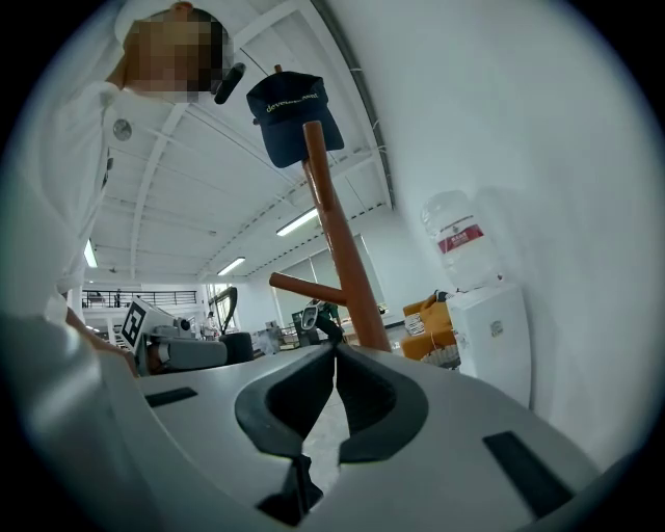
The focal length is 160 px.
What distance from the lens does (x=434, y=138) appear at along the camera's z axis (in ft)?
2.213

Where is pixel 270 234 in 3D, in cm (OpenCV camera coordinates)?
(-147.8, -73.4, 344.3)

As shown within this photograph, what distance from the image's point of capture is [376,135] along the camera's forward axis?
5.474 feet

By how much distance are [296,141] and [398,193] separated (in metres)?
2.929

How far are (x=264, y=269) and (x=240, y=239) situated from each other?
2167mm

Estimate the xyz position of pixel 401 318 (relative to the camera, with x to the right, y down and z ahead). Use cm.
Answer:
(153.0, 120.0, 332.5)

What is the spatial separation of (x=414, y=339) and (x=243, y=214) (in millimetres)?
3104

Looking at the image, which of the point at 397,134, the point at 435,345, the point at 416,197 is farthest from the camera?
the point at 416,197

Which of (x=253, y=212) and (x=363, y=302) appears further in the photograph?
(x=253, y=212)

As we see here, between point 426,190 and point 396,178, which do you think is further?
point 396,178

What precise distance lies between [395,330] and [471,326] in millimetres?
3029

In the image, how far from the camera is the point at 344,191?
2.904m

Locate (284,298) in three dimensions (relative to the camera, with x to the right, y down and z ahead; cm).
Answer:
(-150.7, 98.2, 451.8)

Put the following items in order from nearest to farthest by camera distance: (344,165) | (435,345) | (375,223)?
1. (435,345)
2. (344,165)
3. (375,223)

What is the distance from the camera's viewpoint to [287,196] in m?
2.503

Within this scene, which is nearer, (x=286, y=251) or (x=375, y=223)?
(x=375, y=223)

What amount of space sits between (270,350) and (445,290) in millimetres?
4796

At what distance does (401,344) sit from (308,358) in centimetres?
135.0

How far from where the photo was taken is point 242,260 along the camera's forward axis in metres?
3.454

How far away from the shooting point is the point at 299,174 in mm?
2151

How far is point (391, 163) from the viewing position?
2015 mm

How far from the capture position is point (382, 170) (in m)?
2.297

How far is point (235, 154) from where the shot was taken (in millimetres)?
1462
